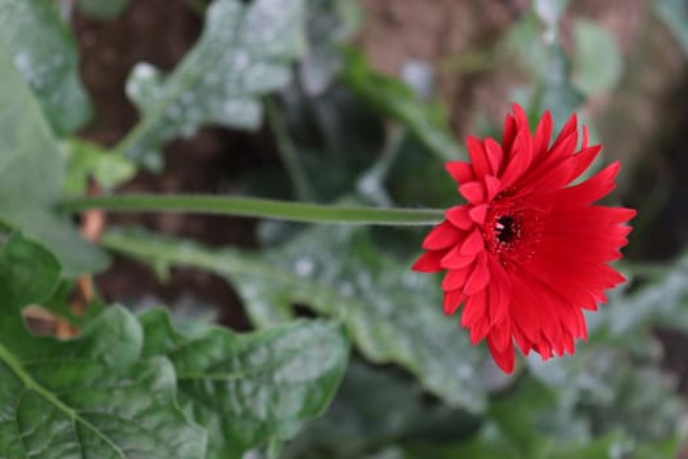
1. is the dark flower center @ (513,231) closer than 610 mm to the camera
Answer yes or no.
Yes
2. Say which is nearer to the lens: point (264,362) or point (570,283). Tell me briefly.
Point (570,283).
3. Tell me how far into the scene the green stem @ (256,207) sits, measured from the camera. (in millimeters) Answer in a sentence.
It's roughly 411 mm from the lens.
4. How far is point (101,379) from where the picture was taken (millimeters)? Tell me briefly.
About 404 mm from the camera.
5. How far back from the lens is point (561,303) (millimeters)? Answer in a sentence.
It's about 373 mm away.
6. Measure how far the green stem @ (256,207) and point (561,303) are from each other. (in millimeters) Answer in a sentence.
My estimate is 107 mm.
